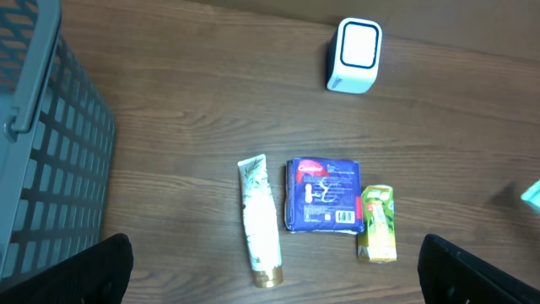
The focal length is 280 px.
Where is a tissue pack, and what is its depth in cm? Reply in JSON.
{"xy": [323, 201], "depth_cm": 45.7}
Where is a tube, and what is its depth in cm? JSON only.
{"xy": [259, 216], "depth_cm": 44.4}
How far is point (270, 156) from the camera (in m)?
0.524
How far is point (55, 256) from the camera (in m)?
0.294
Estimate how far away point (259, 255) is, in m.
0.434
